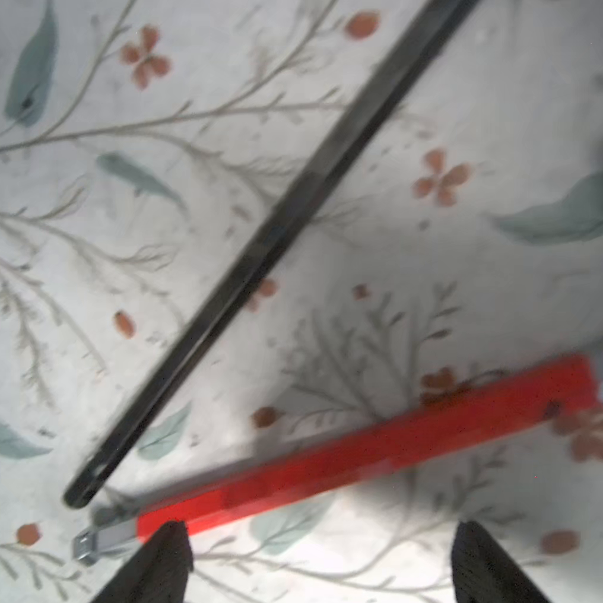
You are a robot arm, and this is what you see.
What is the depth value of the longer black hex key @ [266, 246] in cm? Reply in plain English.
Approximately 10.4 centimeters.
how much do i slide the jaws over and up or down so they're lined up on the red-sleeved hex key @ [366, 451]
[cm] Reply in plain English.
1.3 centimeters right and 0.9 centimeters up in the tool frame.
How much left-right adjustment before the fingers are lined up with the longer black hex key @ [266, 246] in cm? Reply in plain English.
1.3 centimeters left to line up with the longer black hex key @ [266, 246].
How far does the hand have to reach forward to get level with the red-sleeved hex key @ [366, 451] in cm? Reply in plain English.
About 1.9 centimeters.
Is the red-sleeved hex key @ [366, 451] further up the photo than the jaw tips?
Yes.
